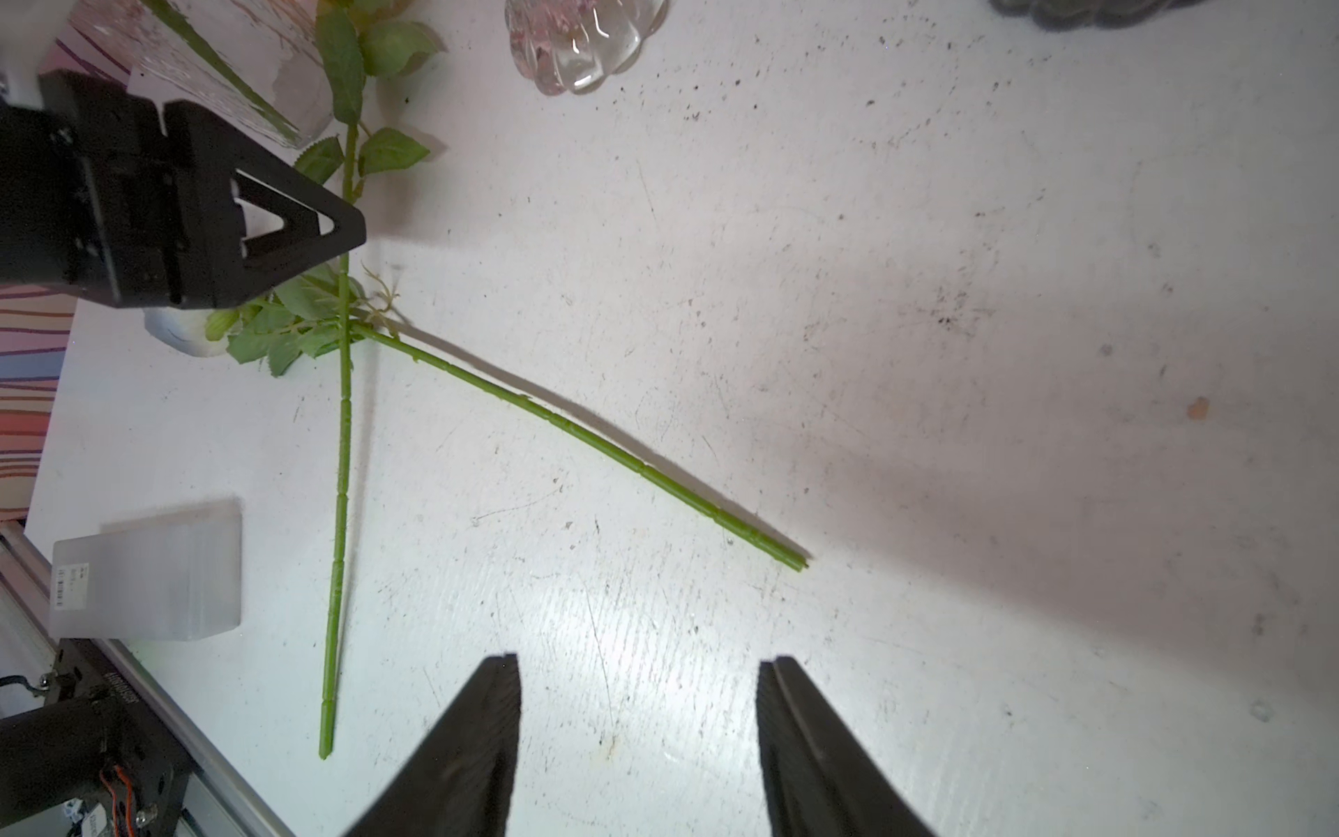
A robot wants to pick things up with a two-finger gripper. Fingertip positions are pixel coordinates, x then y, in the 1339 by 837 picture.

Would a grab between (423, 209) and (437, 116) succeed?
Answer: Yes

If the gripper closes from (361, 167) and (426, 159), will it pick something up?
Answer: No

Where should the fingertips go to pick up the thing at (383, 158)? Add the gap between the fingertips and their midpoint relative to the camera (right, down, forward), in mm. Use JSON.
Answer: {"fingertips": [[404, 202], [416, 119]], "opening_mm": 48, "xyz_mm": [-140, -142, 278]}

